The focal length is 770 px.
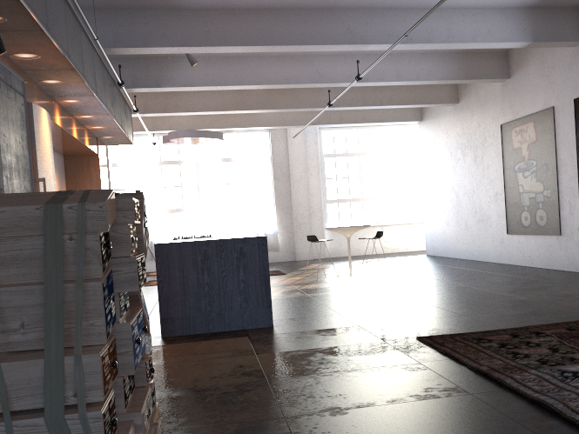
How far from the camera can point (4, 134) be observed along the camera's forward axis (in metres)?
4.73

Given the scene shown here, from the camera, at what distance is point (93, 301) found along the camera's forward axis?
305cm

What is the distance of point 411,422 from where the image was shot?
3933mm

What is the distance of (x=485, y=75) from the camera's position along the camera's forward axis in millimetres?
13923

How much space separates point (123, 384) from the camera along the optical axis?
11.0ft

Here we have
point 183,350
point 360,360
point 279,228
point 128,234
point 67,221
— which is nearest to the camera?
point 67,221

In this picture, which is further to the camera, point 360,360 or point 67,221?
point 360,360

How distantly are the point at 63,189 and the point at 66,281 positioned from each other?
10.4m

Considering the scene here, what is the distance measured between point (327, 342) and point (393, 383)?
196cm

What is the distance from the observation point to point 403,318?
7.94 m

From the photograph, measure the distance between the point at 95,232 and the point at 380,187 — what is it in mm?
19855

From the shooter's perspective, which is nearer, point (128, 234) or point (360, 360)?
point (128, 234)

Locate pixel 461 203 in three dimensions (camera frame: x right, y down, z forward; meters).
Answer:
(3.85, -0.32, 17.07)

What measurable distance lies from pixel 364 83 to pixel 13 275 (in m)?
11.3

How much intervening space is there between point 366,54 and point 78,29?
644 cm

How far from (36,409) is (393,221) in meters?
20.2

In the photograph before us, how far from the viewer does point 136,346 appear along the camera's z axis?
3.57m

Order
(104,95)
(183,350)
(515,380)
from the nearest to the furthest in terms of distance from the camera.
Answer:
(515,380) < (183,350) < (104,95)

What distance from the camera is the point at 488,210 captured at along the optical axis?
15439mm

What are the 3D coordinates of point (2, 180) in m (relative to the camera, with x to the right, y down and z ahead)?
(-1.60, -0.20, 4.58)

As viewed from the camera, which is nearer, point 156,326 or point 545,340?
point 545,340

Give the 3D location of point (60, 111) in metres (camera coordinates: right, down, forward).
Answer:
(-2.78, -1.28, 9.93)

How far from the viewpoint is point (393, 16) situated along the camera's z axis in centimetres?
1075
